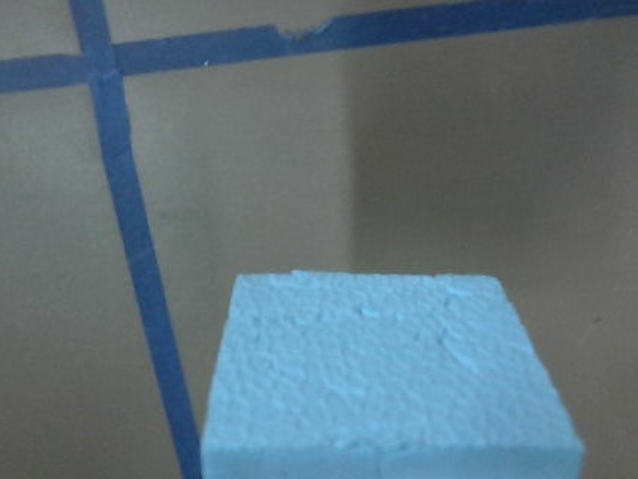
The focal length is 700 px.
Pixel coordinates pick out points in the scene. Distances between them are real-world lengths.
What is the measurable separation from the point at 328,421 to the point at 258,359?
0.065ft

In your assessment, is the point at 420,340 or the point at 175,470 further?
the point at 175,470

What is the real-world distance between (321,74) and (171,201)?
6.3 cm

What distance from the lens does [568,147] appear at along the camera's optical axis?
217mm

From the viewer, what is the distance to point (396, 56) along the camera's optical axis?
206 mm

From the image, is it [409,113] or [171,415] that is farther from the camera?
[171,415]

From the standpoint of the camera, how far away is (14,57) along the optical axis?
20.6cm

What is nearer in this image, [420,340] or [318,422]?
[318,422]

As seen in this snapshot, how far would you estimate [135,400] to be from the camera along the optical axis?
255mm

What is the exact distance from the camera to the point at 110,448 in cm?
26.4

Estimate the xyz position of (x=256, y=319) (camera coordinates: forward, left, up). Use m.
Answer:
(0.136, 0.012, -0.016)

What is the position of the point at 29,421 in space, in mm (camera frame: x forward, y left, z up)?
(260, 107, -67)

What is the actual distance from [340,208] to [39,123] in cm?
9.8

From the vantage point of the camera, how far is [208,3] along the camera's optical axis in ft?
0.655

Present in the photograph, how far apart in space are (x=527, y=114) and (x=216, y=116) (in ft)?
0.314

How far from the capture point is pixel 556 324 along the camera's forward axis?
0.795 ft

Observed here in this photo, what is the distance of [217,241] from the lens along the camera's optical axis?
23.0 cm

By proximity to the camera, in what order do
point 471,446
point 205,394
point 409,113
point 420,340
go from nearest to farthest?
point 471,446
point 420,340
point 409,113
point 205,394

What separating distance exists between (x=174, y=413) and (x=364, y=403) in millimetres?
159

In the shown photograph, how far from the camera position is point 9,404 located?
0.257 metres

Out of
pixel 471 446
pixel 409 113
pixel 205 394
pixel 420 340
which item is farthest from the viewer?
pixel 205 394

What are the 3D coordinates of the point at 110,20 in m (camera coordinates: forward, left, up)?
(0.202, 0.061, 0.064)

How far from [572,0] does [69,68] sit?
0.149 metres
